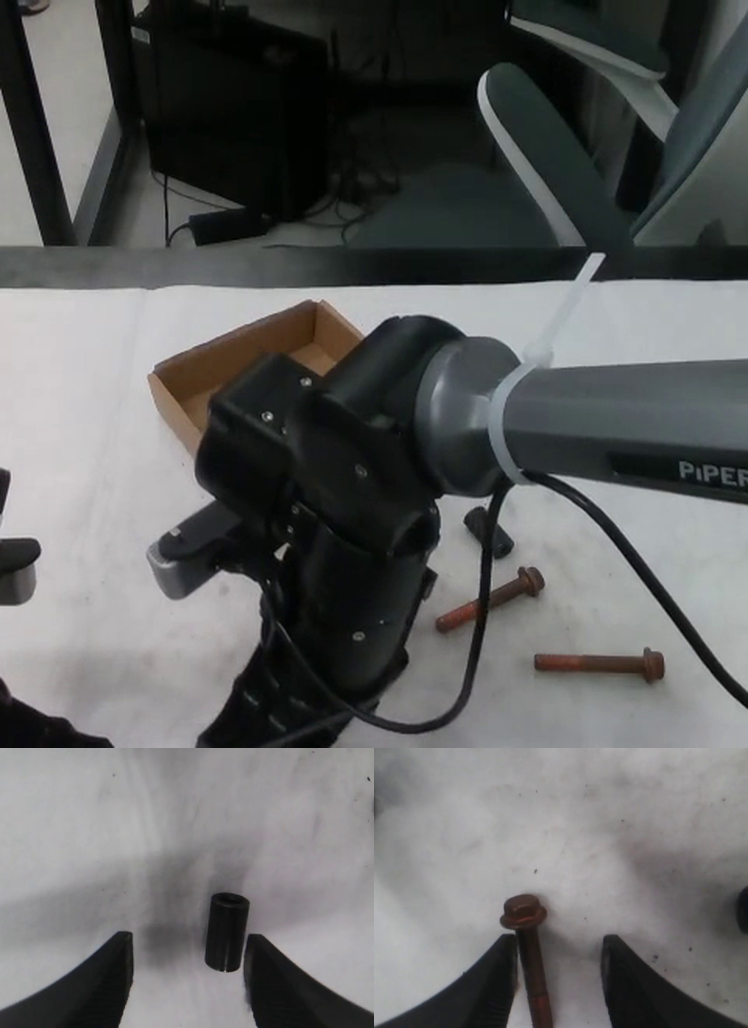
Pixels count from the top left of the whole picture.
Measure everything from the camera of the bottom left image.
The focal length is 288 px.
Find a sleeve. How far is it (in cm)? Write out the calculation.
Pixel: (227, 932)
Opposite edges: (221, 971), (231, 893)
Apparent size = √((231 - 221)² + (971 - 893)²) = 79 px
Physical size ≈ 3.6 cm
Distance = focal length · physical size / apparent size = 288 · 3.6 / 79 = 13.1 cm
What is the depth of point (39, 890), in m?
0.119
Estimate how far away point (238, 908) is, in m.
0.125
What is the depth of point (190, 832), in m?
0.125
